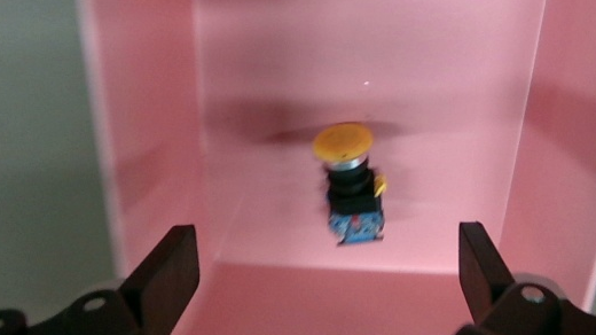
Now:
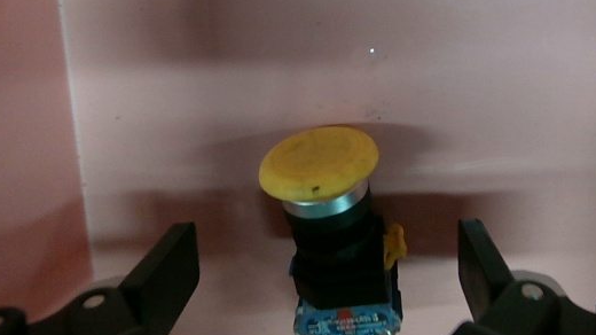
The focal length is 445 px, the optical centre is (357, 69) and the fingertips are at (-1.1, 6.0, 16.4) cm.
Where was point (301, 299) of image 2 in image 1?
[332, 211]
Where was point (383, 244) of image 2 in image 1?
[374, 184]
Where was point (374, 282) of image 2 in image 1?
[370, 201]
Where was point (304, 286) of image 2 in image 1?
[334, 204]
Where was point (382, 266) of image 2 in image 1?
[373, 194]
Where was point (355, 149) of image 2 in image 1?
[361, 136]
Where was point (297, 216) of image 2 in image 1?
[332, 169]
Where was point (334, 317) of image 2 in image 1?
[350, 220]
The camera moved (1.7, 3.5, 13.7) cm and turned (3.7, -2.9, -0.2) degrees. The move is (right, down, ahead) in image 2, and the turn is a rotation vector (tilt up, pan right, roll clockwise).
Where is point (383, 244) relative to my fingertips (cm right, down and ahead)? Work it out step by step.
Match in image 1: (374, 184)
Lens distortion: small
Corrected for the turn = (374, 184) rotated by (-3.7, 2.9, 0.2) degrees = (397, 216)
Parallax in y = 216 − 244 = -28 px
Pixels from centre = 216 − 69 = 147 px
Depth = (focal length × move down − pixels from centre × move ahead) ÷ parallax = (445 × 3.5 − 147 × 13.7) ÷ (-28) = (1557.5 − 2013.9) ÷ (-28) = -456.4 ÷ (-28) = 16.3 cm
Right of the camera = (x − centre x) × depth ÷ focal length = (383 − 357) × 16.3 ÷ 445 = 1.0 cm
Down from the camera = (y − centre y) × depth ÷ focal length = (244 − 69) × 16.3 ÷ 445 = 6.4 cm
From the fingertips = (right, down, depth) − fingertips = (1.0, 6.4, 16.3) − (-1.1, 6.0, 16.4) = (2.1, 0.4, -0.1) cm
Between the fingers? yes
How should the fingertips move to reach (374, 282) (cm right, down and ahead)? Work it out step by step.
Match in image 1: (370, 201)
Lens distortion: small
Corrected for the turn = (370, 201) rotated by (-3.7, 2.9, 0.2) degrees = (393, 233)
Parallax in y = 233 − 282 = -49 px
Pixels from centre = 233 − 69 = 164 px
Depth = (focal length × move down − pixels from centre × move ahead) ÷ parallax = (445 × 3.5 − 164 × 13.7) ÷ (-49) = (1557.5 − 2246.8) ÷ (-49) = -689.3 ÷ (-49) = 14.1 cm
Right of the camera = (x − centre x) × depth ÷ focal length = (374 − 357) × 14.1 ÷ 445 = 0.5 cm
Down from the camera = (y − centre y) × depth ÷ focal length = (282 − 69) × 14.1 ÷ 445 = 6.7 cm
From the fingertips = (right, down, depth) − fingertips = (0.5, 6.7, 14.1) − (-1.1, 6.0, 16.4) = (1.6, 0.7, -2.3) cm
Between the fingers? yes
